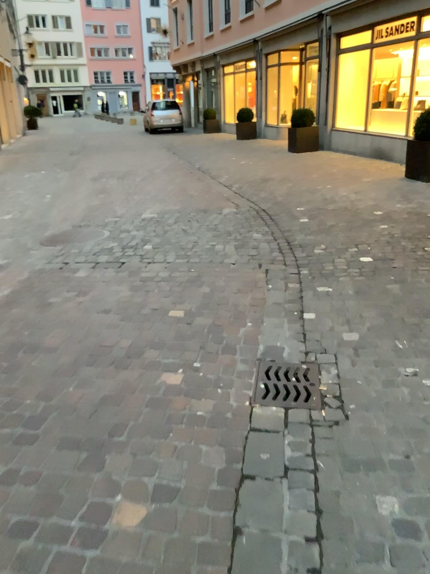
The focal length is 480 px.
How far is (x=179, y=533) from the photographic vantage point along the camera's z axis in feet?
5.00

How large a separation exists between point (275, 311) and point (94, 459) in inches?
65.9

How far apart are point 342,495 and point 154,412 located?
2.85ft

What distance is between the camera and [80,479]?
5.72 feet

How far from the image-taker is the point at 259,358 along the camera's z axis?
2.61 meters

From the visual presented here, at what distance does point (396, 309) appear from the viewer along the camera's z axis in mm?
3111

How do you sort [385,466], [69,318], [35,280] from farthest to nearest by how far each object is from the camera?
1. [35,280]
2. [69,318]
3. [385,466]

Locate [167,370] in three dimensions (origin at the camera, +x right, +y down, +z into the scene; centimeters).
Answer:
(-24, 46, 249)

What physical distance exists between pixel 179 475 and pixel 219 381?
2.22 feet

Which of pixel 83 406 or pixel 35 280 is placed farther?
pixel 35 280

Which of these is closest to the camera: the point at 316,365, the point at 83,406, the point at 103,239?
the point at 83,406

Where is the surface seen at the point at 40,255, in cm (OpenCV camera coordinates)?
(-164, -24, 450)

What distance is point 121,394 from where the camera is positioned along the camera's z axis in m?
2.27

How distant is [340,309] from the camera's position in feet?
10.4

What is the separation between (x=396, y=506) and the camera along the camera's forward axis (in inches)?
63.1

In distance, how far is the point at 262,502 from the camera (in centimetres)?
165

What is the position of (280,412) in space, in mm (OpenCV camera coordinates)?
(296, 592, 2148)

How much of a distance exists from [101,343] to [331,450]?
4.77 ft

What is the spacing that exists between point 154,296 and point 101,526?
200 cm

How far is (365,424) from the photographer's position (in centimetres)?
204

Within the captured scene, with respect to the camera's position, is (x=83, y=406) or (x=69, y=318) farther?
(x=69, y=318)

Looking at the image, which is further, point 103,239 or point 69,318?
point 103,239

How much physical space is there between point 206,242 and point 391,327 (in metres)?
2.28
